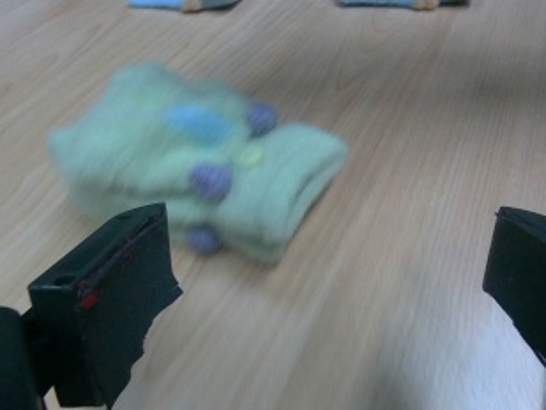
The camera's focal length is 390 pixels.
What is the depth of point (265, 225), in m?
0.16
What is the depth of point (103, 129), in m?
0.15
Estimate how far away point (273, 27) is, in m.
0.30
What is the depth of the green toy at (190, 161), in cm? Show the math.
Physical size ≈ 10.5 cm
Opposite edges: (77, 123), (311, 202)
Size in the image = √((311 - 77)² + (202 - 123)²) = 247 px
Distance = focal length × physical size / size in the image = 390 × 10.5 / 247 = 16.6 cm
